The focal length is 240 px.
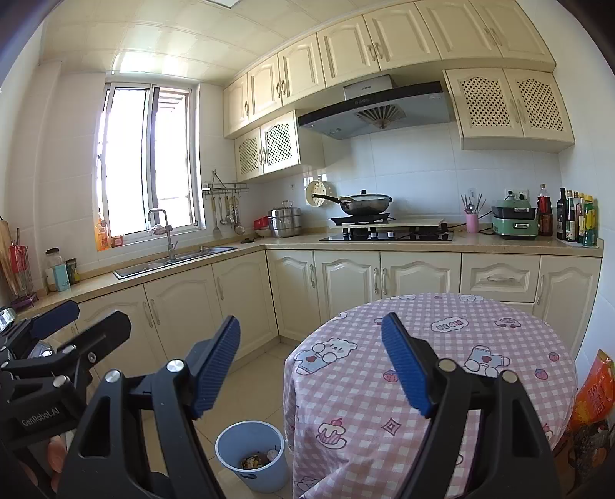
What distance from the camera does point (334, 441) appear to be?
8.97 inches

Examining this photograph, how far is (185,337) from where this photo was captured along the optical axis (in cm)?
114.2

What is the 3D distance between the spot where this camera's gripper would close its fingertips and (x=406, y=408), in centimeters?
25.5

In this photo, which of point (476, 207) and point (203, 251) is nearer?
point (476, 207)

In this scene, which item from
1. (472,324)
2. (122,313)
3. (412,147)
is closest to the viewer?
(122,313)

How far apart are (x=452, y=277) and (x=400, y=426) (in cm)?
90.6

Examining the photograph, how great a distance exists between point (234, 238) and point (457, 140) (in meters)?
1.958

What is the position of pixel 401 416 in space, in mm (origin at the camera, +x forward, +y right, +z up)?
(248, 122, -213)

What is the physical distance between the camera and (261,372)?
1417 mm

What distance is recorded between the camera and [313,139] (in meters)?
1.735

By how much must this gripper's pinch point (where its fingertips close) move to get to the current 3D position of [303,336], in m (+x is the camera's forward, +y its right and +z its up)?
(1.487, -0.048, -0.528)

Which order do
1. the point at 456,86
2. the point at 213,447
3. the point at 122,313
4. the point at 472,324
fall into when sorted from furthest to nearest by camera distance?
the point at 456,86 > the point at 213,447 > the point at 472,324 > the point at 122,313

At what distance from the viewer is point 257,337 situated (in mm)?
1592

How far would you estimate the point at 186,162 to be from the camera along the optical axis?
1.793 meters

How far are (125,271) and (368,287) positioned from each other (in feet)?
4.673

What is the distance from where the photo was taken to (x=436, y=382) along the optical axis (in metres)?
0.073

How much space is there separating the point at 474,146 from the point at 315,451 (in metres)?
1.608

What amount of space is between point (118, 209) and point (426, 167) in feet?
7.371

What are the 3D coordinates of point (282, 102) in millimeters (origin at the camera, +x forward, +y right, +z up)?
(1451, -201, 1122)

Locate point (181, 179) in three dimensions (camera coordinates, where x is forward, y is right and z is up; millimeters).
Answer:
(1788, -1129, 687)

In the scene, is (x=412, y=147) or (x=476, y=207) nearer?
(x=476, y=207)

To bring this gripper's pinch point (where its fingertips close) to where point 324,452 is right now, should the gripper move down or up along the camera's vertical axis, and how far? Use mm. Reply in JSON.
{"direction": "down", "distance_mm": 226}

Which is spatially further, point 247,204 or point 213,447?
point 247,204

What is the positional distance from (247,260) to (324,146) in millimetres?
1128

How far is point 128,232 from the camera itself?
140.6 centimetres

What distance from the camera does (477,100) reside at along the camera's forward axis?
32.74 inches

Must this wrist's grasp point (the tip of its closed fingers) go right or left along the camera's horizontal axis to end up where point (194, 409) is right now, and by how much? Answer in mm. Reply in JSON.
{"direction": "left", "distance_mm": 42}
